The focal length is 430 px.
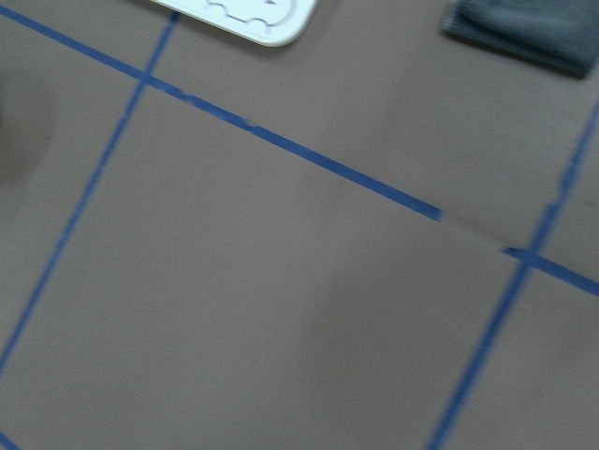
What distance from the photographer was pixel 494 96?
0.354 m

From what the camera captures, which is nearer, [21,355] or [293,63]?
[293,63]

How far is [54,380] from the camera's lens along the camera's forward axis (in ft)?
1.402

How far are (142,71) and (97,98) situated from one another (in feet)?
0.190

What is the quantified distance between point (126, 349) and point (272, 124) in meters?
0.253

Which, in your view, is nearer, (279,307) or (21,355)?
(279,307)

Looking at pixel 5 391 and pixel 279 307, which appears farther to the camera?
pixel 5 391

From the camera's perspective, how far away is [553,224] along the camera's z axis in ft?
1.084

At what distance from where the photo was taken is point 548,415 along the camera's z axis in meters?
0.315

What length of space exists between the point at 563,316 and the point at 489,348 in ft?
0.193

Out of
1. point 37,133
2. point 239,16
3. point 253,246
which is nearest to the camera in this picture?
point 253,246

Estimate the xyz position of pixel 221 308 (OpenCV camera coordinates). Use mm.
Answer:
(-72, 77, 391)

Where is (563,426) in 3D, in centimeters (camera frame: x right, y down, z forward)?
(19.0, 14.6, 31.1)

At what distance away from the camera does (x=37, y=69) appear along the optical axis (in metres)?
0.484

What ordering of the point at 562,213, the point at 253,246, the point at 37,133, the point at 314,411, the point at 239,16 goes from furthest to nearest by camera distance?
the point at 37,133
the point at 239,16
the point at 253,246
the point at 314,411
the point at 562,213

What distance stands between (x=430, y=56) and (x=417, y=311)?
0.709 ft

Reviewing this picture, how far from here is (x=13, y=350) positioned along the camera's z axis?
0.444m

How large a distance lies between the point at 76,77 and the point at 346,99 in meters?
0.300

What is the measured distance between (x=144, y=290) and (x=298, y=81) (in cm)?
24.5

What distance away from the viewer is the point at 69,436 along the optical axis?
1.361 feet

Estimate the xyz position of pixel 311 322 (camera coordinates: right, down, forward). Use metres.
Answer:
(0.009, 0.085, 0.369)

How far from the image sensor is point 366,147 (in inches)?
14.80

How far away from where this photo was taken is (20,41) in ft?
1.630
